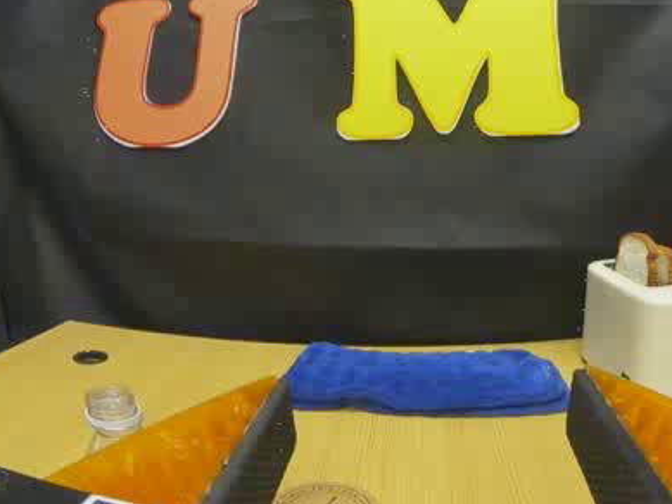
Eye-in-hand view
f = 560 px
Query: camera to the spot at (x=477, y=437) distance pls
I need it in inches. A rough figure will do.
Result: Seen from the camera, the spot at (x=477, y=437) lies at a depth of 19 inches.
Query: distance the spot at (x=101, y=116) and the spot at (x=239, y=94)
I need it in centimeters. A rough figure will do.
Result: The estimated distance from the spot at (x=239, y=94) to the spot at (x=101, y=116) is 23 centimeters.
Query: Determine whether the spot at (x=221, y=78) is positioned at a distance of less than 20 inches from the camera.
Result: no
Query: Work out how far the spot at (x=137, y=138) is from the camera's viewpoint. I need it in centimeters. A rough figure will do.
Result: The camera is separated from the spot at (x=137, y=138) by 75 centimeters.
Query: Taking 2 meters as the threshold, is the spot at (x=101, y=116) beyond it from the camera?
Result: no
